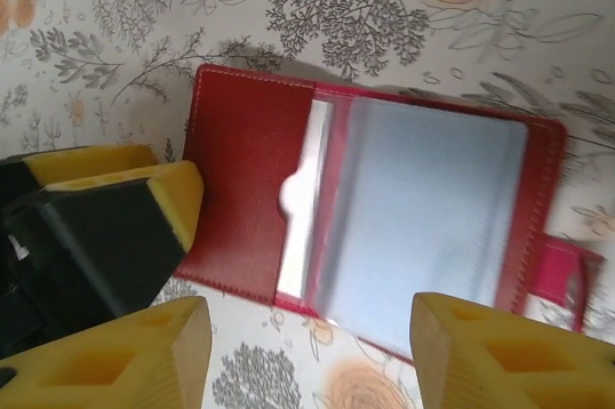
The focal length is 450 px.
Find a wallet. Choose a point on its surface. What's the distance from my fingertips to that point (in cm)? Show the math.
Where the fingertips would meet: at (310, 314), depth ≈ 9.3 cm
Wallet: at (430, 201), depth ≈ 17.9 cm
Ahead = object depth − fingertip depth = 17.9 − 9.3 = 8.6 cm
Right of the fingertips ≈ 4.9 cm
Down from the fingertips ≈ -1.3 cm
Distance = √(ahead² + right² + down²) = √(8.6² + 4.9² + (-1.3)²) = 10.0 cm
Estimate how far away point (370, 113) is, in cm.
19.0
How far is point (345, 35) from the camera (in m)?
0.199
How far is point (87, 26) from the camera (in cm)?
29.5
